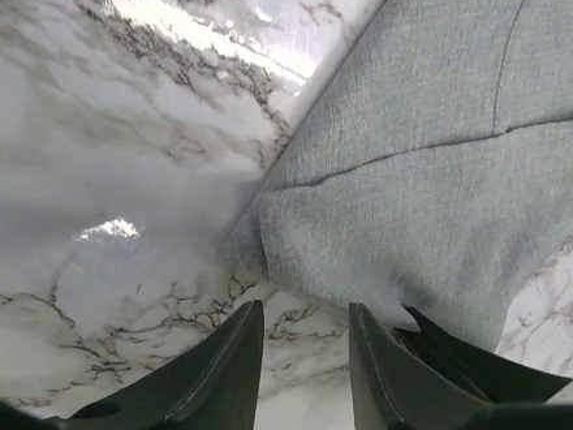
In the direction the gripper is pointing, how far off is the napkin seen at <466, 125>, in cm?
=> 13.1
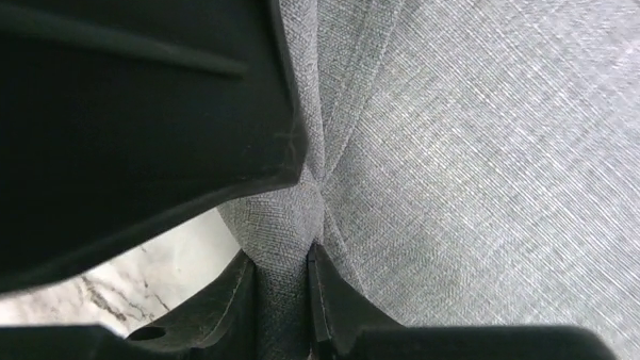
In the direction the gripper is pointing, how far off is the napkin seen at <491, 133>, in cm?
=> 2.8
